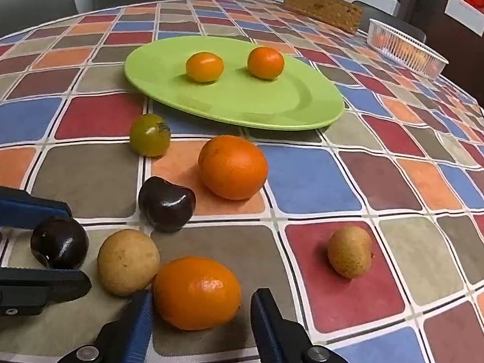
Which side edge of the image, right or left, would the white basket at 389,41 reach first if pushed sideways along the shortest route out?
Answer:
right
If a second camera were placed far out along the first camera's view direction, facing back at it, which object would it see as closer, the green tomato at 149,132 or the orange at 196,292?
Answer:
the green tomato
